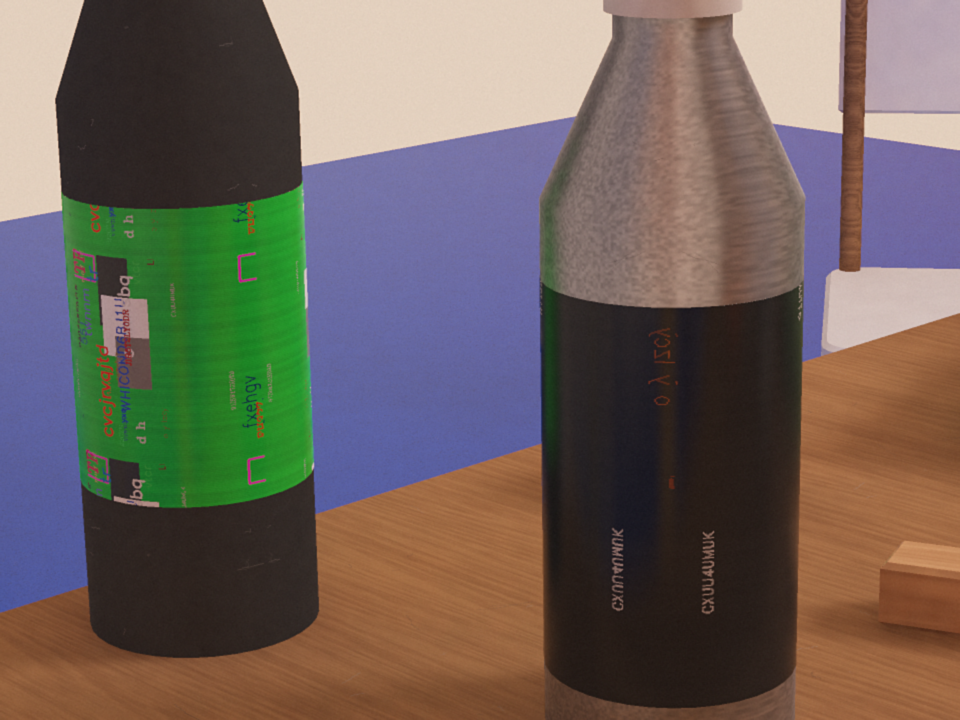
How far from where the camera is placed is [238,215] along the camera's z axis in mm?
556

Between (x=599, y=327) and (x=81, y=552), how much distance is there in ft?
9.728

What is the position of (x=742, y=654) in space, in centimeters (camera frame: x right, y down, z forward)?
(5.8, 6.5, 51.1)

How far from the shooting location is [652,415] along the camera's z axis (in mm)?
493

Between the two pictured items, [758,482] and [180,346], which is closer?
[758,482]

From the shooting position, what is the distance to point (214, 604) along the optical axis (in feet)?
1.898

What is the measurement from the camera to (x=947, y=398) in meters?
0.788

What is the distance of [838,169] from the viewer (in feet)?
19.968

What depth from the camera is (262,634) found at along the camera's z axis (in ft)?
1.923

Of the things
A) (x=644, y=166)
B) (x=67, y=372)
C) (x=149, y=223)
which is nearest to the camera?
(x=644, y=166)

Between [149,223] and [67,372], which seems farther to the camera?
[67,372]

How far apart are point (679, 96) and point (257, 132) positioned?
0.386 ft

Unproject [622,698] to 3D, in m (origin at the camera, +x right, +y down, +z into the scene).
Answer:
(0.032, 0.075, 0.513)

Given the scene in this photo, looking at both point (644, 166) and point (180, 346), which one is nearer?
point (644, 166)

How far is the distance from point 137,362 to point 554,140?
6.052 meters

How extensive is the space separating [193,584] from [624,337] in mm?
146

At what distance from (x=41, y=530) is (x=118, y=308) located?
9.788ft

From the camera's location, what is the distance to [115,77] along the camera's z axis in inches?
21.56

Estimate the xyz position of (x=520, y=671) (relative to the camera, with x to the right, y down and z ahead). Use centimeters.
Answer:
(1.0, 7.7, 57.0)

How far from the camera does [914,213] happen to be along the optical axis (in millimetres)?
5541

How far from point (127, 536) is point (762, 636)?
164mm

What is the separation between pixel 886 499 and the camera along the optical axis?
68.9cm

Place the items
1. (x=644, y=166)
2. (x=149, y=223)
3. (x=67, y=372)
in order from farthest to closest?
(x=67, y=372) > (x=149, y=223) > (x=644, y=166)
